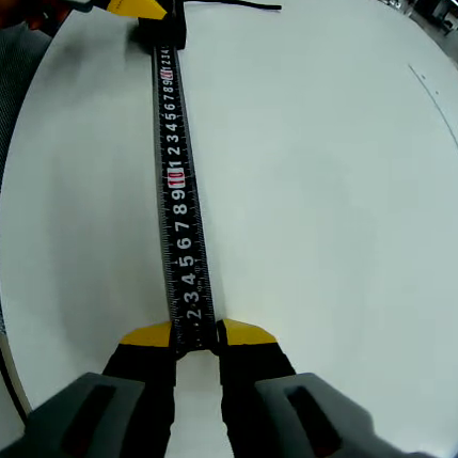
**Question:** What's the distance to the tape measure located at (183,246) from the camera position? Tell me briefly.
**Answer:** From the viewpoint of this photo, the tape measure located at (183,246) is 12.1 cm away.

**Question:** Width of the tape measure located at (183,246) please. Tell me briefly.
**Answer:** To grasp the tape measure located at (183,246), the gripper must open about 2.3 cm.

